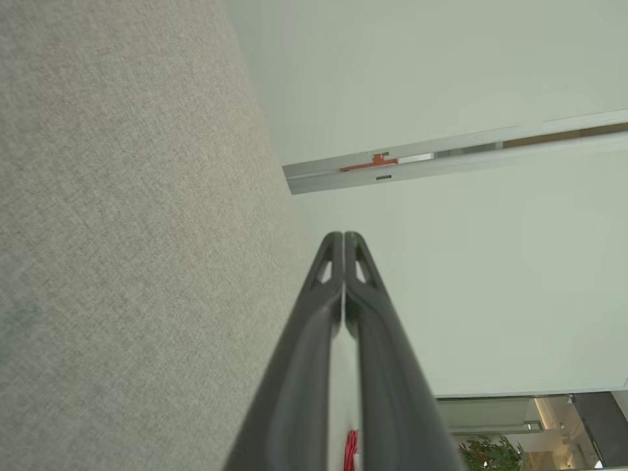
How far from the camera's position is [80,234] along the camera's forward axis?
0.16 metres

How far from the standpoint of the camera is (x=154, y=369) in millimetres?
190

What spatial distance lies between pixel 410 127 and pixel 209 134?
20.39 inches

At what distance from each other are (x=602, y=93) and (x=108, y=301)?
2.730 ft

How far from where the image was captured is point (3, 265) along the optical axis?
12.7 centimetres

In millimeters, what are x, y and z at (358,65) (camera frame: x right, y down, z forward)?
(87, -337, 613)

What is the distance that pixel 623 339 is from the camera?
902 mm

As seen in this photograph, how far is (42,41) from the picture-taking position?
145 mm

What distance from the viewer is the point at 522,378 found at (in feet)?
3.52

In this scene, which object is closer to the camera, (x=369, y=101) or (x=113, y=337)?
(x=113, y=337)

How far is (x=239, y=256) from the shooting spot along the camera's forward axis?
0.936 ft

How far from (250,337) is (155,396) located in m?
0.10

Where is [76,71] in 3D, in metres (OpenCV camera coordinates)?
(-0.119, -0.082, 0.160)

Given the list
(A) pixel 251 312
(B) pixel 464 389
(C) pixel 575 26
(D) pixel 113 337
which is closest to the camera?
(D) pixel 113 337

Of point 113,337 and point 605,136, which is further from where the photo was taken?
point 605,136

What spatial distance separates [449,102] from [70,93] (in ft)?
2.11

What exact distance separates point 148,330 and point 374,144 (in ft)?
2.02

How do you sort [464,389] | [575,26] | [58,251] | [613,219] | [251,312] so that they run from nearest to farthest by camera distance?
[58,251], [251,312], [575,26], [613,219], [464,389]

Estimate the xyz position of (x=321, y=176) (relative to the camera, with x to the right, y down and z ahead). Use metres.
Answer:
(0.019, -0.141, 0.764)

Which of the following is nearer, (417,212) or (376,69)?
(376,69)

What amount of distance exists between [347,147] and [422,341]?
690mm

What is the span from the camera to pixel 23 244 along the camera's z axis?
0.438 feet

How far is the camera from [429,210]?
0.76 m
